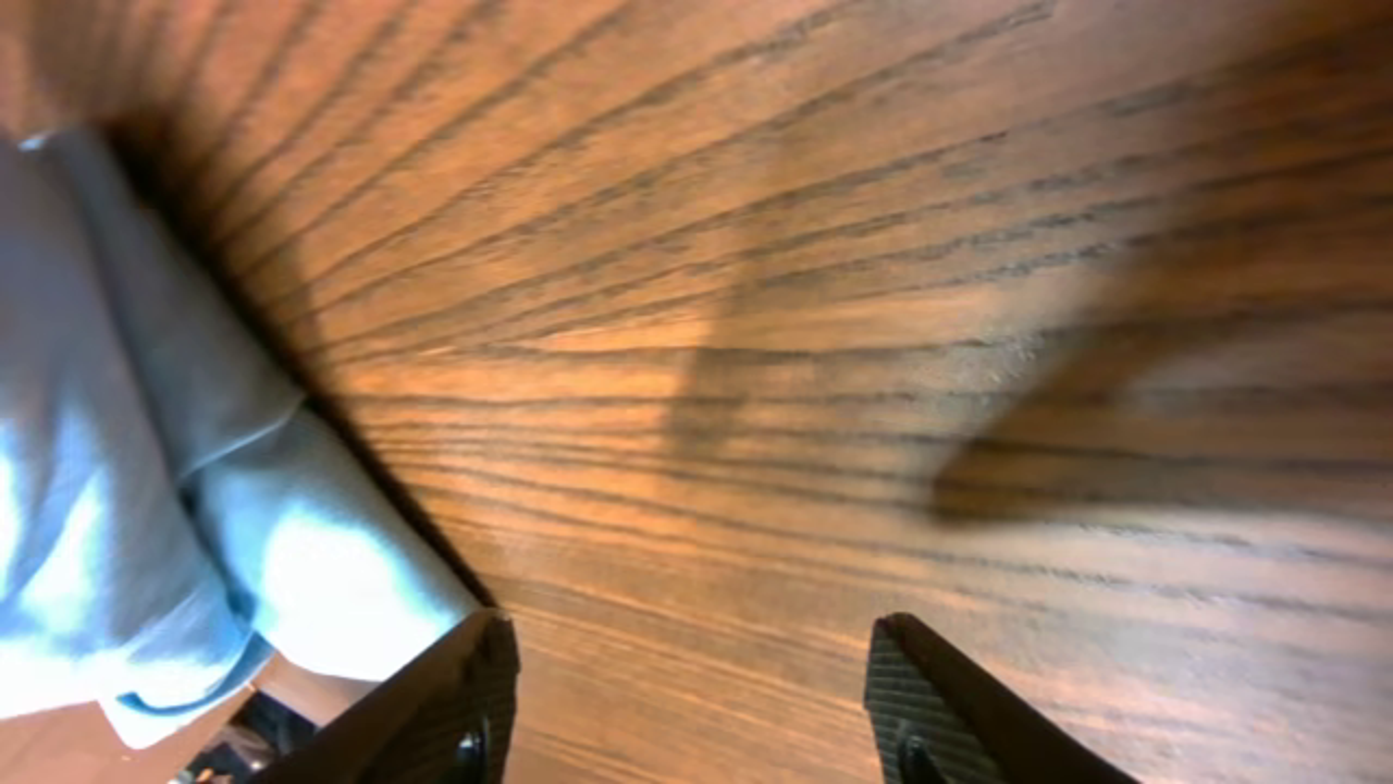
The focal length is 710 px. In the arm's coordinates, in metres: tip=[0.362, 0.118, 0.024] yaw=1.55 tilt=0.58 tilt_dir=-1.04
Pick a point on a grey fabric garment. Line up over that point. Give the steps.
Grey fabric garment: at (205, 536)
Going straight down, the gripper lands at: (782, 496)
Error right in the picture ≈ -0.139 m
Error up in the picture ≈ -0.059 m
Picture right, in the arm's axes = (cos(yaw), sin(yaw)) = (cos(1.55), sin(1.55)) = (0.021, 1.000)
Picture up, in the arm's axes = (-sin(yaw), cos(yaw)) = (-1.000, 0.021)
Move = error right × picture right + error up × picture up = -0.139 × (0.021, 1.000) + (-0.059) × (-1.000, 0.021) = (0.056, -0.140) m
New position = tip + move = (0.362, 0.118) + (0.056, -0.140) = (0.418, -0.022) m
Length of the move = √(0.056² + (-0.140)²) = 0.151 m
Lined up to begin with (within 0.02 m)? 0.151 ≥ 0.02, so no
